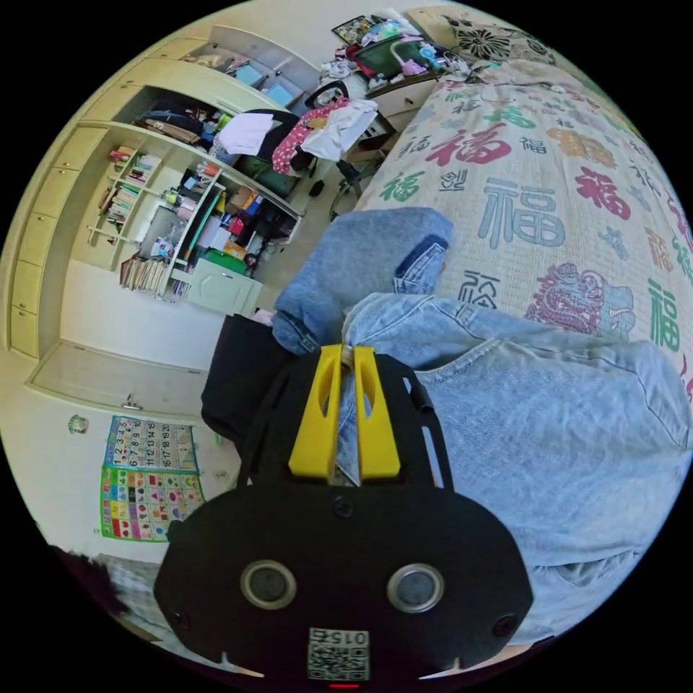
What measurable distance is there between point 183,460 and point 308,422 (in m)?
1.685

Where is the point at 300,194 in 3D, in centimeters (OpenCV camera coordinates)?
(-46.7, -148.8, 157.3)

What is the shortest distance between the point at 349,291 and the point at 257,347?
0.597ft

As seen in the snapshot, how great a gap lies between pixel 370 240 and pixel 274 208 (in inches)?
67.57

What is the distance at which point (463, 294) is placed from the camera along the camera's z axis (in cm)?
25.9

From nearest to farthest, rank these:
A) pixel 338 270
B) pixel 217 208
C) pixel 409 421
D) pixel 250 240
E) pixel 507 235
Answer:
pixel 409 421, pixel 507 235, pixel 338 270, pixel 217 208, pixel 250 240

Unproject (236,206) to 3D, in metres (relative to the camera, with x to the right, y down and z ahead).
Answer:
(-0.952, -1.220, 1.302)

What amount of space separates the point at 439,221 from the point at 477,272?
0.092 m

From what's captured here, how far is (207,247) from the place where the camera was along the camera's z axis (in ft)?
4.806

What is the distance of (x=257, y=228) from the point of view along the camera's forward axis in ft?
5.478

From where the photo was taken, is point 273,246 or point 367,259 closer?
point 367,259

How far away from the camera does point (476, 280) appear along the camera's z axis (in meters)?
0.250

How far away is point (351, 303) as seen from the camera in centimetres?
32.4

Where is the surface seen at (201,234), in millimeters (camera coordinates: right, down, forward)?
(-1337, -1055, 1367)

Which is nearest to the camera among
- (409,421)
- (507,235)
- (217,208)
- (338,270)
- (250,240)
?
(409,421)

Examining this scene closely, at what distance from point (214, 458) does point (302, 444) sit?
5.657 feet

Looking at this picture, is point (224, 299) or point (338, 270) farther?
point (224, 299)

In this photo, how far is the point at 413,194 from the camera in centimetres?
35.2

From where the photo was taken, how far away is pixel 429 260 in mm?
258

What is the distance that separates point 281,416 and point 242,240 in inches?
89.04

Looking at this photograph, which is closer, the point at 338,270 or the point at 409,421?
the point at 409,421

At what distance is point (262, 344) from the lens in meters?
0.328

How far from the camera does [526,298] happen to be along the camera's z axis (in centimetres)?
20.2
